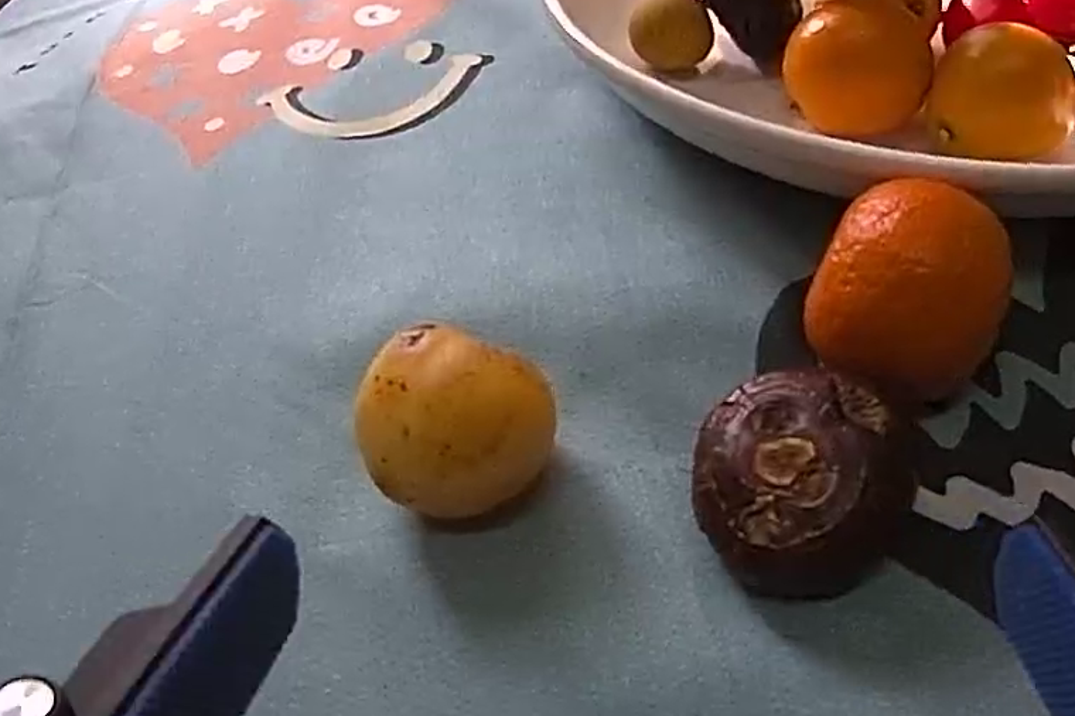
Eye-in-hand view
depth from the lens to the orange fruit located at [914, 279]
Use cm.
15.8 centimetres
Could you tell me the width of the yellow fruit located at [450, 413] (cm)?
3.8 centimetres
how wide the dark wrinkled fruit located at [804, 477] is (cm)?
4.0 centimetres
